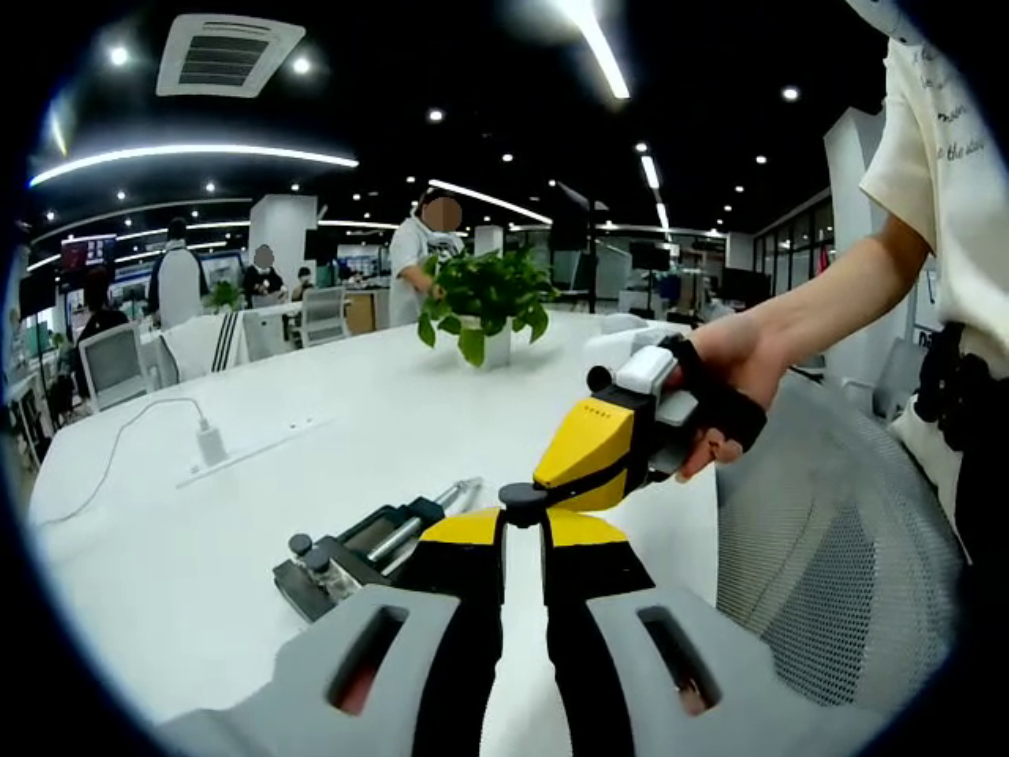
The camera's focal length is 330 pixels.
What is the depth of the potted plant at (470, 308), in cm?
77.8
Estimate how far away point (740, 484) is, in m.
0.31
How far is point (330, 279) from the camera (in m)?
3.58
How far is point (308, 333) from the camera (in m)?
2.68
